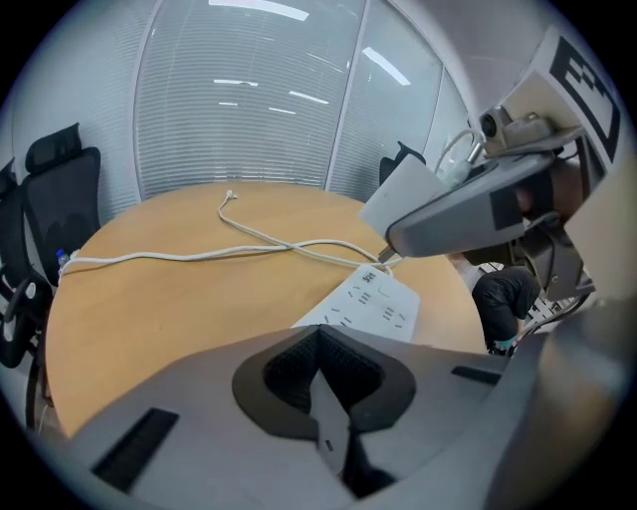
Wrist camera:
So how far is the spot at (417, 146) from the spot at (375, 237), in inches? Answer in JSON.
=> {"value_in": 56.0}
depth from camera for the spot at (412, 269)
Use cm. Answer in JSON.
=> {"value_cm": 26.8}
